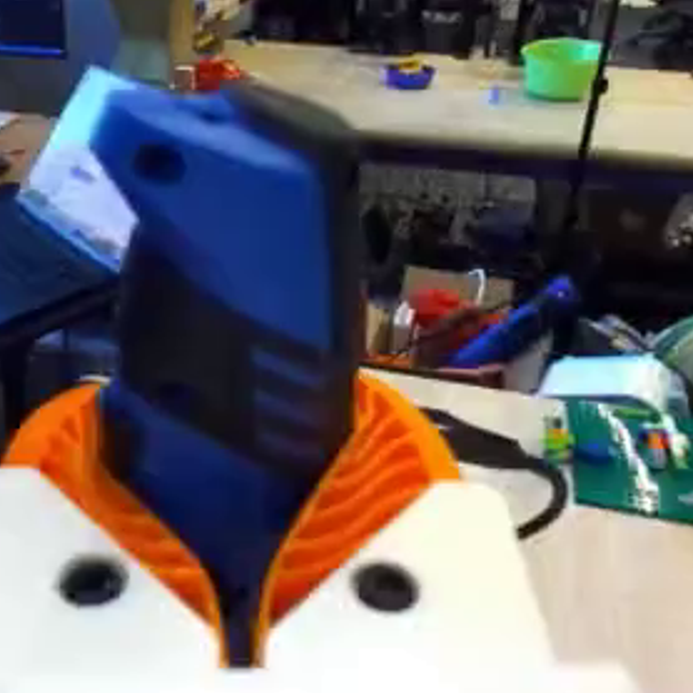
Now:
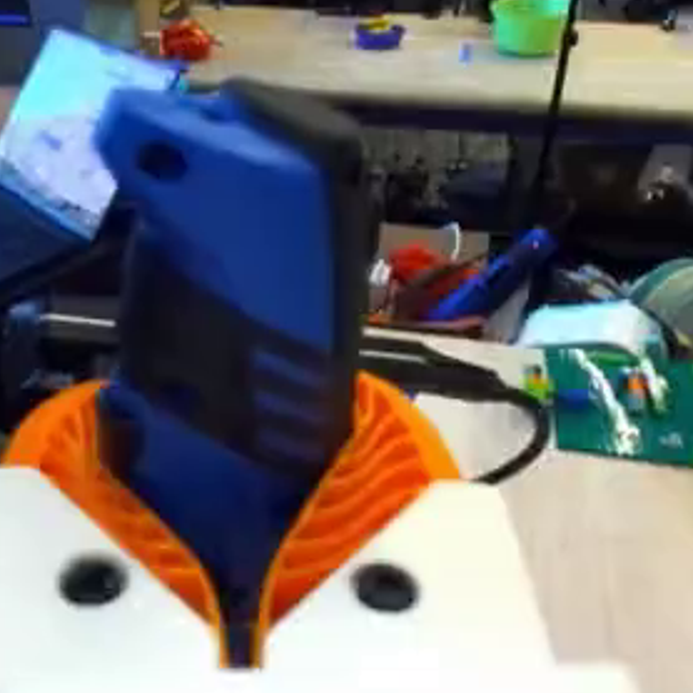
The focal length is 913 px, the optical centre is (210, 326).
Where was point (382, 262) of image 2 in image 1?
[406, 304]
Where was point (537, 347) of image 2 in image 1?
[557, 398]
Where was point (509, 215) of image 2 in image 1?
[534, 259]
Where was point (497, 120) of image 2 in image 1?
[524, 163]
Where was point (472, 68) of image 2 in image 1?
[501, 110]
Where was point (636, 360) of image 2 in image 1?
[658, 415]
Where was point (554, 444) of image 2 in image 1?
[573, 499]
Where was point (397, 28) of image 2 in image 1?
[427, 69]
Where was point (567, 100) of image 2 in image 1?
[595, 145]
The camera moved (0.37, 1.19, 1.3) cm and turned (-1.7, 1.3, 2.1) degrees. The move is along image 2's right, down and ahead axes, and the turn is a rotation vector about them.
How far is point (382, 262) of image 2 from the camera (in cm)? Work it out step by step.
Same point in image 1: (406, 304)
Lens distortion: small
With the camera's turn undone = (406, 304) rotated by (1.7, -1.3, -2.1) degrees = (383, 270)
Parallax in y = 270 - 262 = 8 px, too small to triangulate
Estimated depth ≈ 122.3 cm
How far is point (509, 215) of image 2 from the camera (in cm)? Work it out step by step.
Same point in image 1: (534, 259)
Lens distortion: small
With the camera's turn undone = (534, 259) rotated by (1.7, -1.3, -2.1) degrees = (509, 221)
Parallax in y = 221 - 215 = 6 px, too small to triangulate
Estimated depth ≈ 266.9 cm
